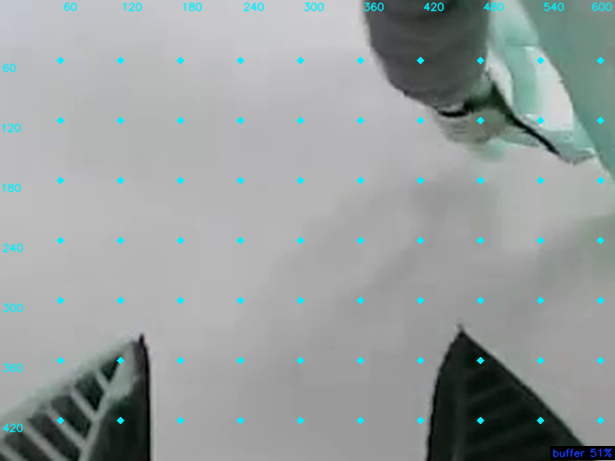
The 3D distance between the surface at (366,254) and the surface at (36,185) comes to 103 millimetres.
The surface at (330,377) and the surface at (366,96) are 81 millimetres apart.
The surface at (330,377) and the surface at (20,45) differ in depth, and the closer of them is the surface at (330,377).
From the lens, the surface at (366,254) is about 260 millimetres away.
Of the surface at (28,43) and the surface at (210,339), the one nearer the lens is the surface at (210,339).
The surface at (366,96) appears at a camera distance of 276 millimetres.
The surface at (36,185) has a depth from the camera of 285 millimetres.
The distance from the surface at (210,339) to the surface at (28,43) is 120 millimetres.
